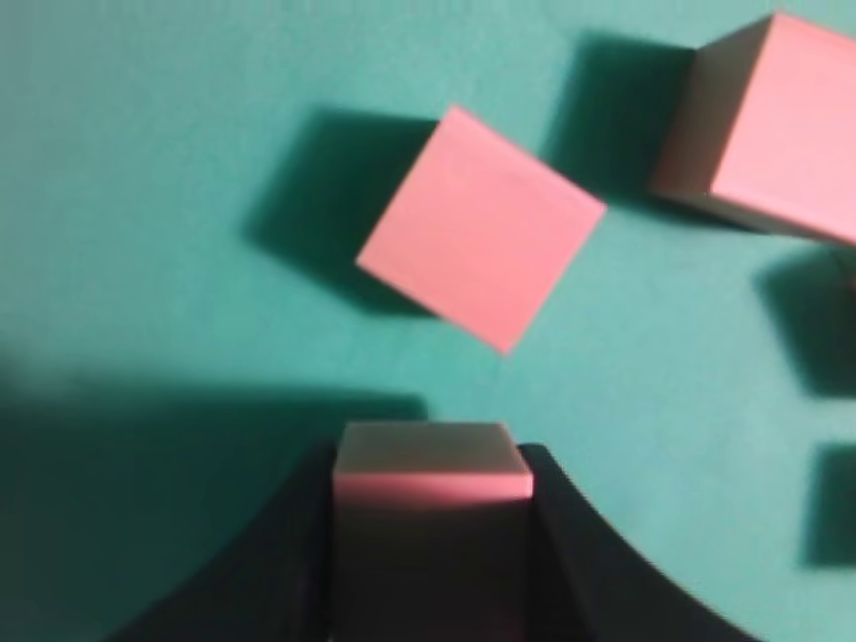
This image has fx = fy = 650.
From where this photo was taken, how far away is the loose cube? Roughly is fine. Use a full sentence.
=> The camera's distance to the loose cube comes out to 4 inches.
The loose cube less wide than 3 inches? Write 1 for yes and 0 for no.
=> 1
